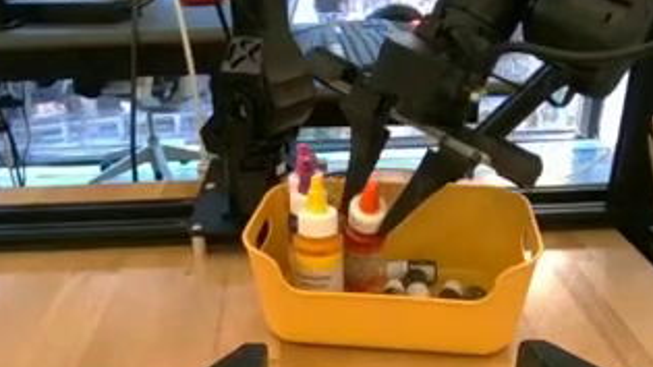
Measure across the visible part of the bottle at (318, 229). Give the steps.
Physical size: about 8.0 cm
Edges: (318, 175), (318, 289)
Size in the image = 289 - 175 = 114 px
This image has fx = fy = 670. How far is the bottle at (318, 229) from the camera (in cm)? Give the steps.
Distance from the camera = focal length * physical size / size in the image = 670 * 8.0 / 114 = 47.0 cm
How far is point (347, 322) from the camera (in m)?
0.466
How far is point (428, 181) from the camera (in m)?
0.459
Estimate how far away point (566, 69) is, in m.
0.436
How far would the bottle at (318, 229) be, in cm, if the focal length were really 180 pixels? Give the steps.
Distance from the camera = focal length * physical size / size in the image = 180 * 8.0 / 114 = 12.6 cm
